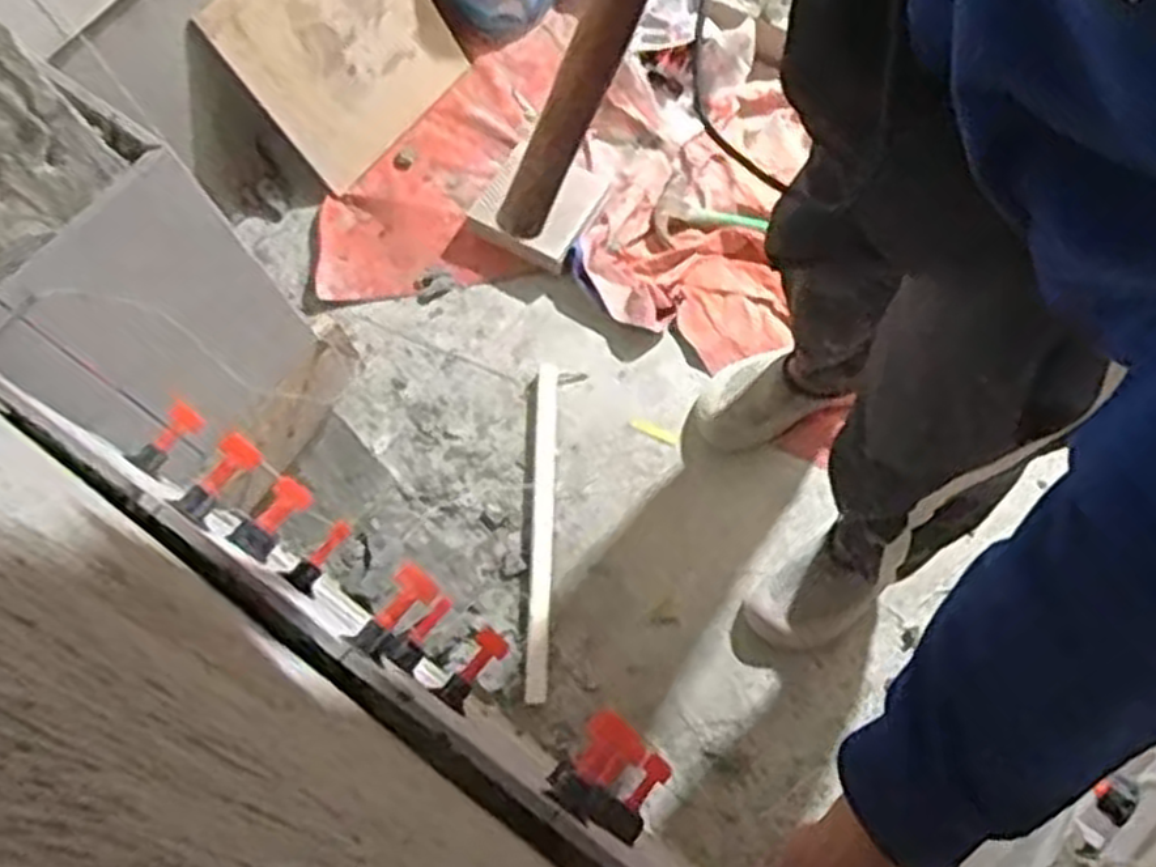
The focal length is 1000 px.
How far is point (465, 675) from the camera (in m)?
0.705
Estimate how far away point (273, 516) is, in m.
0.726
